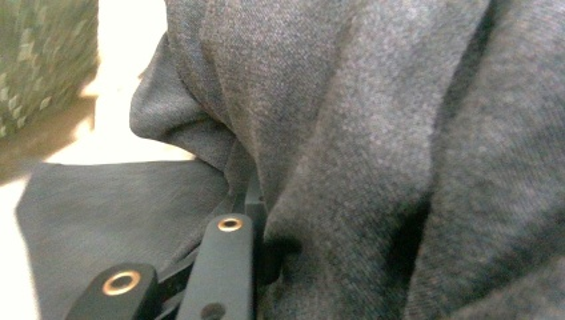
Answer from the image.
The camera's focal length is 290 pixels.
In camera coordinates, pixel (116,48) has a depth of 22 centimetres.
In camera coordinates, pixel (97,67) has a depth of 20 centimetres.
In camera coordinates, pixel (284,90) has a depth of 7 centimetres.
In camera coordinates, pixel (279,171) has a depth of 8 centimetres.
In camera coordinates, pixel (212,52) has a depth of 9 centimetres.
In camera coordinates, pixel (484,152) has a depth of 5 centimetres.
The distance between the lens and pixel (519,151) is 5 centimetres.
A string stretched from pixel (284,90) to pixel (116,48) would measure 20 centimetres.
